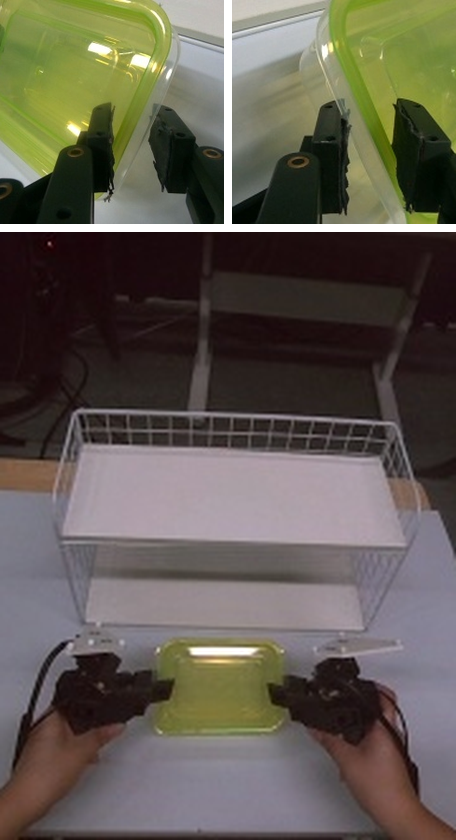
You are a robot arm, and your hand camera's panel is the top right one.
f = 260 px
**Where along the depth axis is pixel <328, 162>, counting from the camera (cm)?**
7.7

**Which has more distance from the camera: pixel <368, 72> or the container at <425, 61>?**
container at <425, 61>

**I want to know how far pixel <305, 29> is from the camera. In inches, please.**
7.8

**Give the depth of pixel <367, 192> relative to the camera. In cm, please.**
14.8

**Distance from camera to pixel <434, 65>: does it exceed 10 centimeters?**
Yes.

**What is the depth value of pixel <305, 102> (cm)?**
16.4

